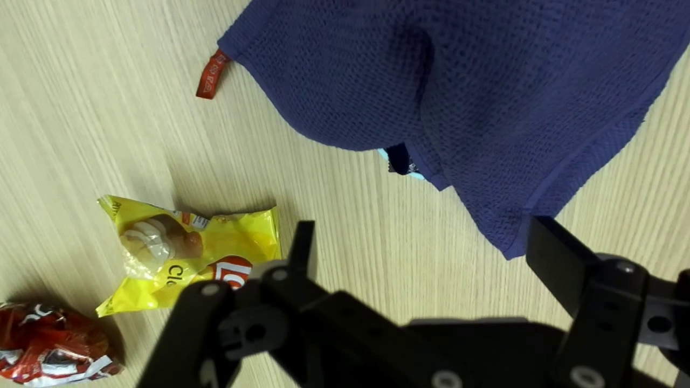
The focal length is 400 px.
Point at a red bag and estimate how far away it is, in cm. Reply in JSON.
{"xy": [54, 342], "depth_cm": 39.2}
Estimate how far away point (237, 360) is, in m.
0.117
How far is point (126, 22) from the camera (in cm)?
28.8
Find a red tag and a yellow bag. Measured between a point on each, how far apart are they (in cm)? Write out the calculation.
Red tag: pixel (212, 74), depth ~ 29.0 cm
Yellow bag: pixel (184, 253), depth ~ 30.5 cm
Offset in the image plane ~ 13.6 cm
Depth offset = 30.5 - 29.0 = 1.5 cm
Distance = sqrt(offset in the image plane**2 + depth offset**2) = sqrt(13.6**2 + 1.5**2) = 13.7 cm
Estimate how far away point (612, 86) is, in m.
0.216
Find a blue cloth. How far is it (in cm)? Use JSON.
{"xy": [512, 118], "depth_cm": 19.6}
